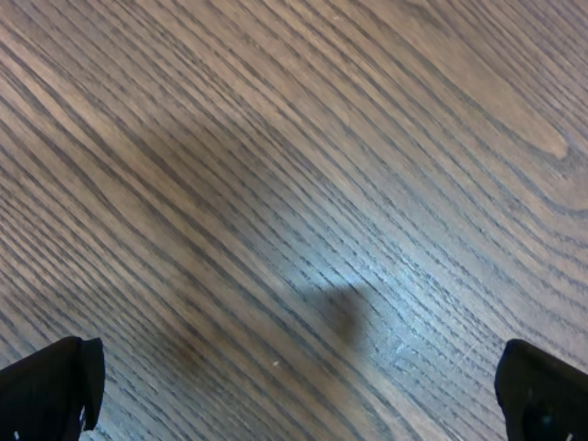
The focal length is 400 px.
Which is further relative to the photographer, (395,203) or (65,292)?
(395,203)

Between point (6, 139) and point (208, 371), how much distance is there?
0.364 ft

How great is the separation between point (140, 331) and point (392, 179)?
0.110m

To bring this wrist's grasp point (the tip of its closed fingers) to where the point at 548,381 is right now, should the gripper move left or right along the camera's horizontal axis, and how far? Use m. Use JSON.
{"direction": "right", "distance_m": 0.051}

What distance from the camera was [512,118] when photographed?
0.169 metres

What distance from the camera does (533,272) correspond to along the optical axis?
16.2cm

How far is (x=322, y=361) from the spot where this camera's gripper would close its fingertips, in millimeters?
56

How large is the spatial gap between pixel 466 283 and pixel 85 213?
0.146 m

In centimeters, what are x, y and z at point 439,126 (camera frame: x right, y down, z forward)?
(5.9, -3.8, 16.4)

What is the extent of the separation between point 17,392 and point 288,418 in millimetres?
97

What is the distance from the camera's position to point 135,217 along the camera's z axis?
14.3 centimetres

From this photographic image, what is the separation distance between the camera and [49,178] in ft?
0.461

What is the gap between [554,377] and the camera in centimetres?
7.5

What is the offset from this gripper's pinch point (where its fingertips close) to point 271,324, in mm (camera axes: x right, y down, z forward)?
(-6, 4, 50)

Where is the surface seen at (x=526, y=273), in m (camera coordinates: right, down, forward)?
(0.094, 0.022, 0.161)

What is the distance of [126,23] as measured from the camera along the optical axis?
151mm

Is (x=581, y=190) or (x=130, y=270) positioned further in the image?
(x=581, y=190)

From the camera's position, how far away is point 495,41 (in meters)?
0.172

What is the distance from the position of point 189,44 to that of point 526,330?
174mm

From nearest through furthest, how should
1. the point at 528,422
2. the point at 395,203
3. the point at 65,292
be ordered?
1. the point at 528,422
2. the point at 65,292
3. the point at 395,203

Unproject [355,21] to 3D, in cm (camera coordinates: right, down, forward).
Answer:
(2.5, -8.2, 16.4)

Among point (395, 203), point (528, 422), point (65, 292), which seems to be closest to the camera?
point (528, 422)

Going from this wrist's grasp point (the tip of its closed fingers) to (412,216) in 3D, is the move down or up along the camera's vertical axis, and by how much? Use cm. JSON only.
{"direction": "up", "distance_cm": 3.6}

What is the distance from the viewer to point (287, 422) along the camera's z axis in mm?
142

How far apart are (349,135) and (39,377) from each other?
0.127 metres

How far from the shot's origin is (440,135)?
6.43 inches

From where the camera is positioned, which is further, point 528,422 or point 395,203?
point 395,203
